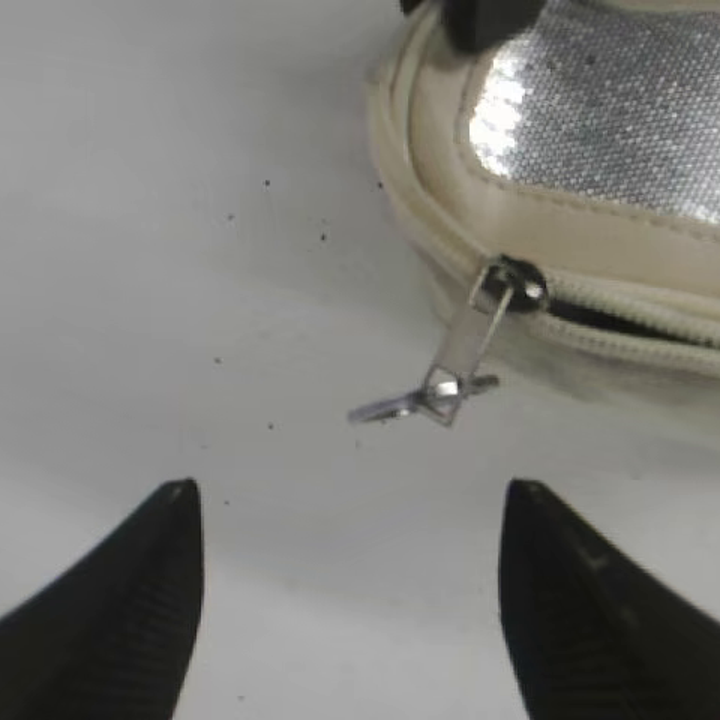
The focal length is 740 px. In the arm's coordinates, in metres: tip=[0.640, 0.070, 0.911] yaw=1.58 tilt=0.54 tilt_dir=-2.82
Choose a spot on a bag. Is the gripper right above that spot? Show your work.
Bag: at (596, 176)
Going straight down, the gripper lands at: (413, 482)
Gap right in the picture ≈ 0.043 m
Gap up in the picture ≈ 0.062 m
Picture right, in the arm's axes = (cos(yaw), sin(yaw)) = (cos(1.58), sin(1.58)) = (-0.009, 1.000)
Picture up, in the arm's axes = (-sin(yaw), cos(yaw)) = (-1.000, -0.009)
Move = gap right × picture right + gap up × picture up = 0.043 × (-0.009, 1.000) + 0.062 × (-1.000, -0.009) = (-0.062, 0.042) m
Target = tip + move = (0.640, 0.070) + (-0.062, 0.042) = (0.578, 0.112) m
Length of the move = √((-0.062)² + 0.042²) = 0.075 m
Lined up (within 0.02 m)? 0.075 ≥ 0.02, so no
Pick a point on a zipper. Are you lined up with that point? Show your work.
Zipper: at (576, 314)
Going straight down, the gripper lands at: (413, 482)
Gap right in the picture ≈ 0.038 m
Gap up in the picture ≈ 0.038 m
Picture right, in the arm's axes = (cos(yaw), sin(yaw)) = (cos(1.58), sin(1.58)) = (-0.009, 1.000)
Picture up, in the arm's axes = (-sin(yaw), cos(yaw)) = (-1.000, -0.009)
Move = gap right × picture right + gap up × picture up = 0.038 × (-0.009, 1.000) + 0.038 × (-1.000, -0.009) = (-0.038, 0.038) m
Target = tip + move = (0.640, 0.070) + (-0.038, 0.038) = (0.602, 0.108) m
Length of the move = √((-0.038)² + 0.038²) = 0.054 m
Lined up (within 0.02 m)? 0.054 ≥ 0.02, so no
